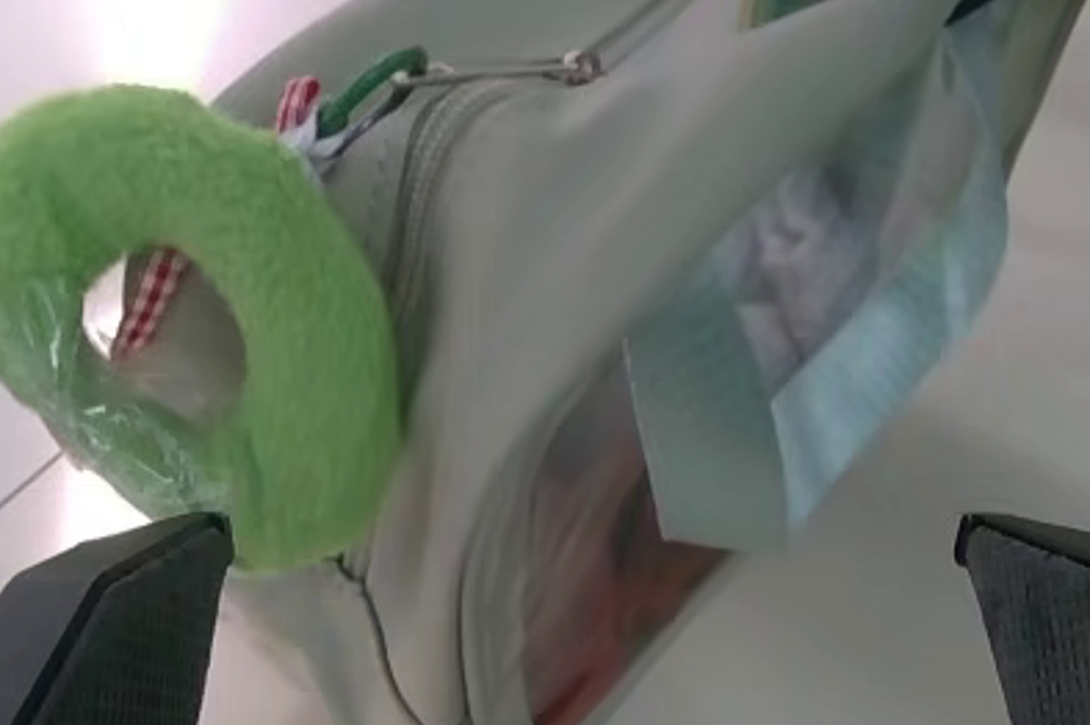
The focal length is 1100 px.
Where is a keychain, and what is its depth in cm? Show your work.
Pixel: (305, 319)
Endpoints: (2, 121), (380, 499)
Size in pixels = sqrt((380 - 2)^2 + (499 - 121)^2) = 535 px
Real size ≈ 8.0 cm
Depth = focal length * real size / size in pixels = 1100 * 8.0 / 535 = 16.4 cm
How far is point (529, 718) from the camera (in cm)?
24.9
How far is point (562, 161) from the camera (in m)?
0.162
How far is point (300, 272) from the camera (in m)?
0.162
